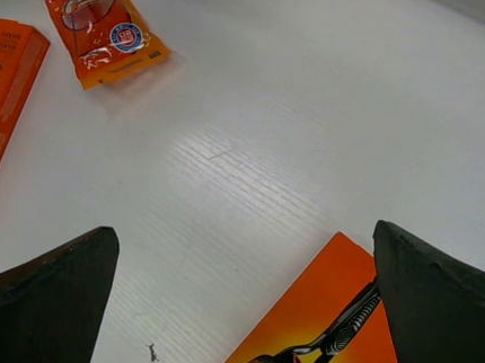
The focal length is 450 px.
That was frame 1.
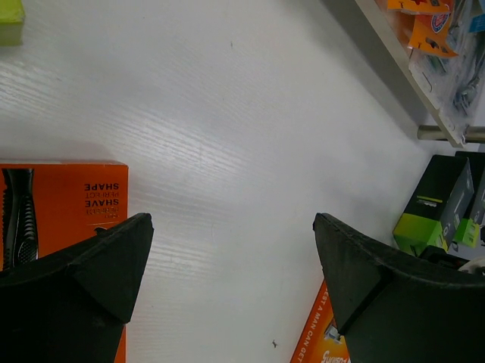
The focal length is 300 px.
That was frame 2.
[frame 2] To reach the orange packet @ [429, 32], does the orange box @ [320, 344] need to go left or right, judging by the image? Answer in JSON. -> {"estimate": "right"}
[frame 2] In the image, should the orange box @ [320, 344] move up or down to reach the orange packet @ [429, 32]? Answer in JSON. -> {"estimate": "up"}
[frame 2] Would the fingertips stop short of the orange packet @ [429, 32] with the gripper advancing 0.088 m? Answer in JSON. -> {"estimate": true}
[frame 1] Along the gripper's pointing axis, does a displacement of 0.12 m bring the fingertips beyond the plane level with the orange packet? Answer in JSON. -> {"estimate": false}
